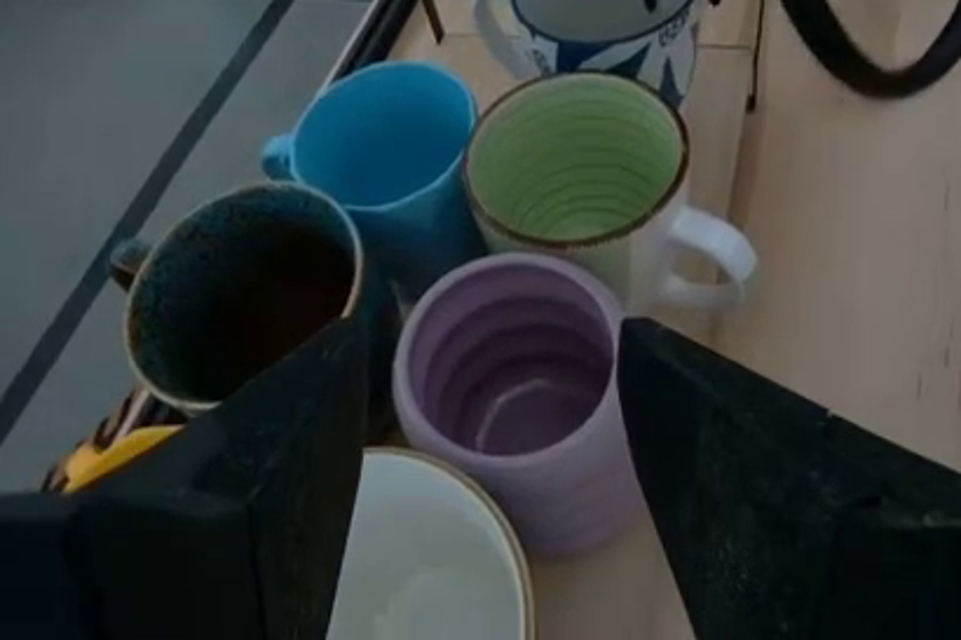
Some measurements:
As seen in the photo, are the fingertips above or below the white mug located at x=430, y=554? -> In the photo, the fingertips are above the white mug located at x=430, y=554.
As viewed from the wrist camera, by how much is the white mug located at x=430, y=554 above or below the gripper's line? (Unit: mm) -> I'd say 111 millimeters down.
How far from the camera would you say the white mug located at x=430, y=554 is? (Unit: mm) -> I'd estimate 222 millimeters.
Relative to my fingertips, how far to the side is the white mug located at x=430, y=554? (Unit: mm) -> It comes to 12 millimeters to the left.
